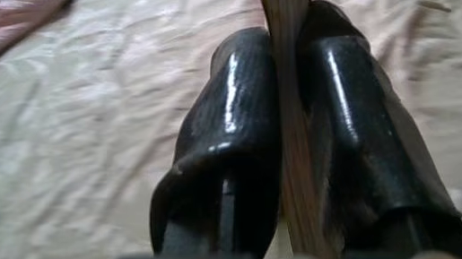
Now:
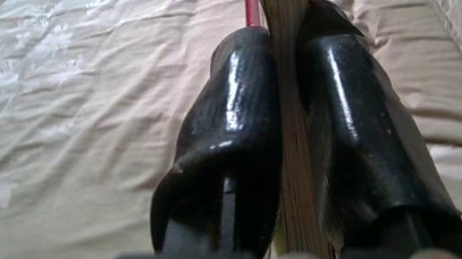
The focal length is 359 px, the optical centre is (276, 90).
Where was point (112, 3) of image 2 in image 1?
[181, 8]
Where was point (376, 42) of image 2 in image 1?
[447, 7]
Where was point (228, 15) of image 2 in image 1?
hidden
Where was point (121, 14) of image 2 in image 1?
[194, 17]
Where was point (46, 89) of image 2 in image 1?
[154, 89]
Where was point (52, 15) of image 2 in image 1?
[124, 27]
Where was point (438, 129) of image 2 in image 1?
out of view
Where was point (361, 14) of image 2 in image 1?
out of view
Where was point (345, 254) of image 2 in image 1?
on the gripper
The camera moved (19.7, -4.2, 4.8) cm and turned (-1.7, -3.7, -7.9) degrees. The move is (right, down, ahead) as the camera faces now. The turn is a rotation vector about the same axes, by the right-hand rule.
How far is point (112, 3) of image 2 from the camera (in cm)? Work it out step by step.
In image 1: (181, 8)
Lens distortion: small
With the camera's turn undone = (181, 8) rotated by (1.7, 3.7, 7.9) degrees = (217, -13)
Parallax in x = 217 - 112 = 105 px
Pixels from centre = 217 - 276 = -59 px
Depth = (focal length × move right - pixels from centre × move ahead) / parallax = (359 × 19.7 - (-59) × 4.8) / 105 = (7072.3 - (-283.2)) / 105 = 7355.5 / 105 = 70.1 cm
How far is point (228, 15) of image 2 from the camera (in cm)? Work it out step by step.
In image 1: hidden, so can't triangulate
Depth by eye ≈ 60.9 cm
